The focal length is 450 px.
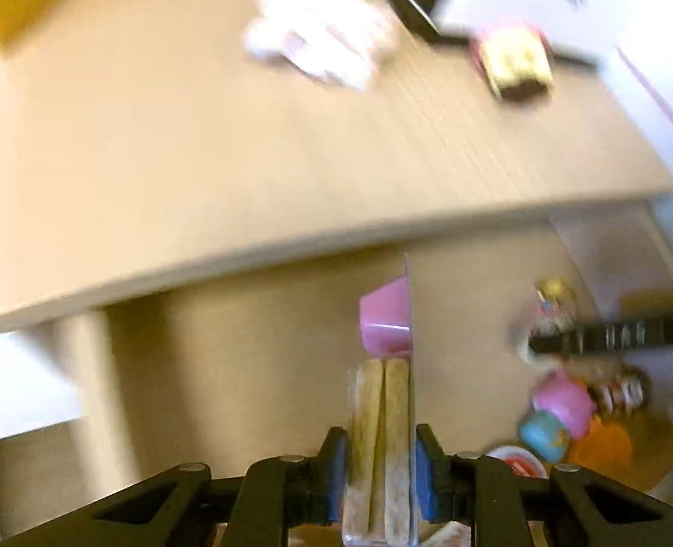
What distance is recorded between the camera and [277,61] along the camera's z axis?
0.665 feet

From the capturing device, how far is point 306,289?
0.900 ft

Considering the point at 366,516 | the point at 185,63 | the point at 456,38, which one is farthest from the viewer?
the point at 456,38

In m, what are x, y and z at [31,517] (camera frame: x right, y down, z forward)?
(-0.641, 0.461, 0.668)

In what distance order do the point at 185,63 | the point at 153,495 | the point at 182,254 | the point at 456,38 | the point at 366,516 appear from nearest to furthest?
the point at 153,495
the point at 366,516
the point at 182,254
the point at 185,63
the point at 456,38

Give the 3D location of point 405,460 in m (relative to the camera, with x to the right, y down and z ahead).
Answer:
(0.019, 0.054, 0.121)

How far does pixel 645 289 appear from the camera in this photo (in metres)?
0.31

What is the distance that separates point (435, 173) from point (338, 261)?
0.372 ft

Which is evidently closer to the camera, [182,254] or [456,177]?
[182,254]

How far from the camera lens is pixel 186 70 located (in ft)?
0.61

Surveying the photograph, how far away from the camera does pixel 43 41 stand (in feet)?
0.59

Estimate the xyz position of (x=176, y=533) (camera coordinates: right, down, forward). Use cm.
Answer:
(-2.9, 4.3, 6.5)

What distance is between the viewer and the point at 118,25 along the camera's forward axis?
0.642 ft

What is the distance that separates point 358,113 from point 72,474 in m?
0.89

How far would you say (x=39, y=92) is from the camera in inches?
6.43

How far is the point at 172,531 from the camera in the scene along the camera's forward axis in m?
0.06

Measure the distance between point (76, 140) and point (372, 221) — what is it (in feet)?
0.41

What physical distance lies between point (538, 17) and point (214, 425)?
321mm

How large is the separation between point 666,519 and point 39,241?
18.5 centimetres

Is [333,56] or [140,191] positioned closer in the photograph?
[140,191]

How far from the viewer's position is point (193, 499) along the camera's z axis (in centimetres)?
7.6

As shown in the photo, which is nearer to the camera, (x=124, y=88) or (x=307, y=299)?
(x=124, y=88)

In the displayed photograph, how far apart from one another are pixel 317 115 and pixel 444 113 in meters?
0.07
